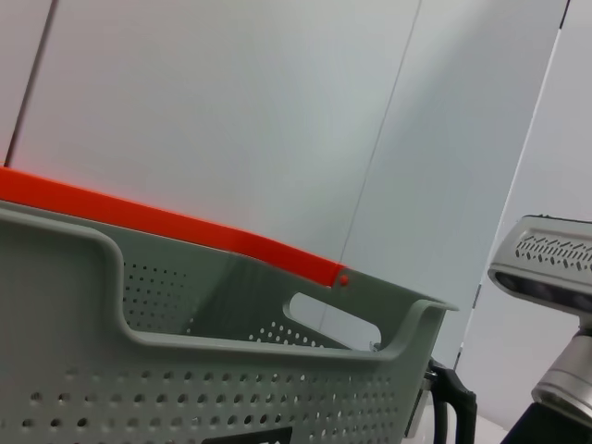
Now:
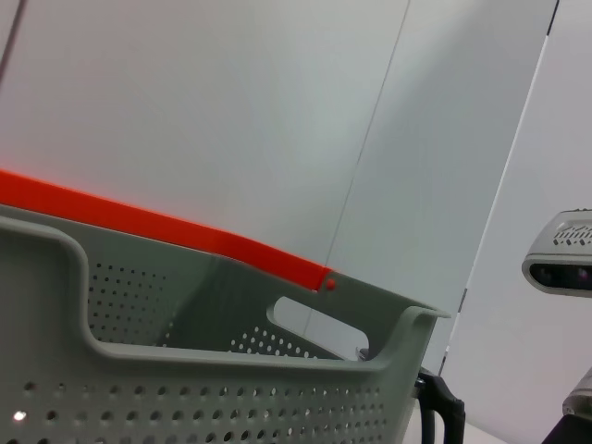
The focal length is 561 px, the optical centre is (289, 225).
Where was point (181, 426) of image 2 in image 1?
[206, 409]
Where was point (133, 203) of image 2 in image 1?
[155, 204]
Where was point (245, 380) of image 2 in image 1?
[263, 367]
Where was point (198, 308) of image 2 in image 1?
[217, 304]
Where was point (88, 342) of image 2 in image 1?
[123, 330]
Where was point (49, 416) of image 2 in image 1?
[88, 398]
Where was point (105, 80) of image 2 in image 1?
[128, 88]
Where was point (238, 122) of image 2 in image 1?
[253, 125]
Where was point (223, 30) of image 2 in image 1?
[238, 38]
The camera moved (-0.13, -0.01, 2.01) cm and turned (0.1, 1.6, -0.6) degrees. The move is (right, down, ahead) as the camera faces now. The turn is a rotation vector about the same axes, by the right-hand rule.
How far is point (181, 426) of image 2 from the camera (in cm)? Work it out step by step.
Same point in image 1: (206, 409)
Lens distortion: small
Corrected for the turn = (206, 409) rotated by (-0.1, -1.6, 0.6) degrees = (188, 410)
Shift in y = 410 - 426 = -16 px
Pixels from centre = 410 - 225 = 185 px
Depth = (focal length × move down - pixels from centre × move ahead) / shift = (561 × (-0.01) - 185 × 2.01) / (-16) = (-5.61 - 371.85) / (-16) = -377.46 / (-16) = 23.6 cm
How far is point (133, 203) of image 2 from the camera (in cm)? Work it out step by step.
Same point in image 1: (155, 204)
Lens distortion: small
Corrected for the turn = (155, 204) rotated by (-0.1, -1.6, 0.6) degrees = (139, 203)
Shift in x = 139 - 133 = 6 px, too small to triangulate
Estimated depth ≈ 48.1 cm
